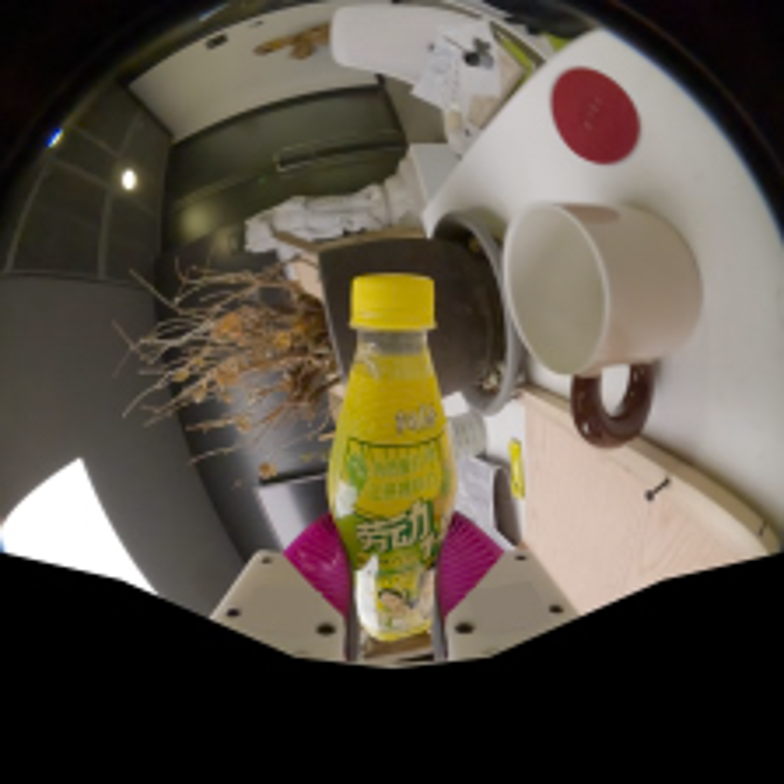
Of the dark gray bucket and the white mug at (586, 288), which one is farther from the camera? The dark gray bucket, it's more distant.
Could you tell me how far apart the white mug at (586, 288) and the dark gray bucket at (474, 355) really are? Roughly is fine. Estimated: 174 mm.
